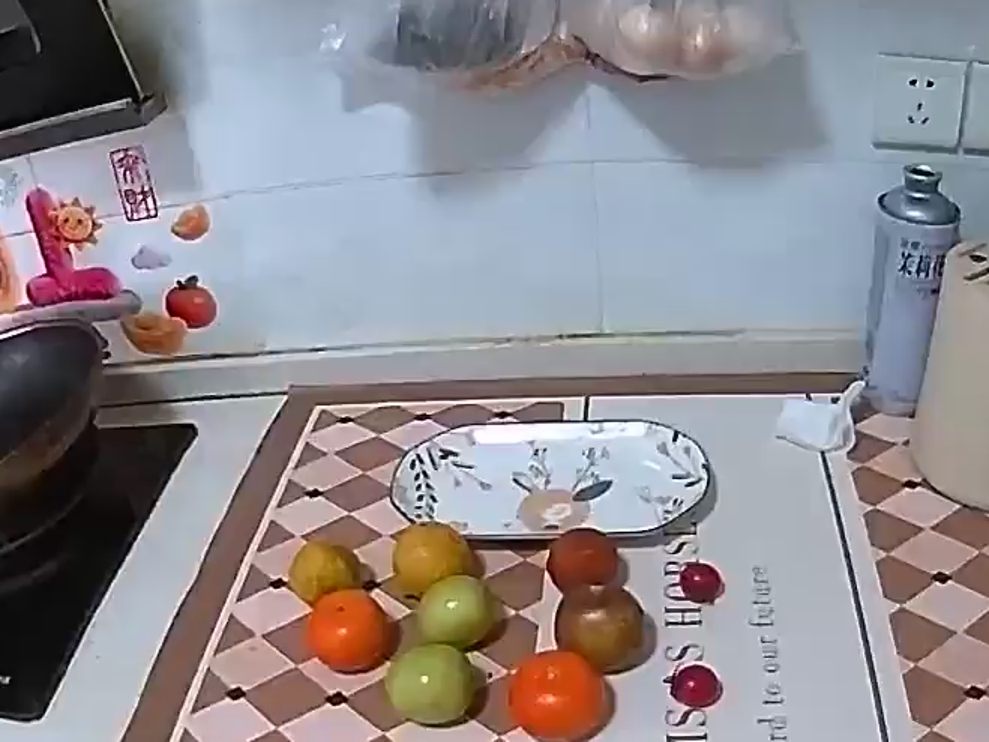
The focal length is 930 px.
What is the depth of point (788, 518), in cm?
79.4
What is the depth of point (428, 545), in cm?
71.9
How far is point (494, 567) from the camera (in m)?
0.77
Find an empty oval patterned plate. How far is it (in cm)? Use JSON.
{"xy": [559, 473], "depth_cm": 84.8}
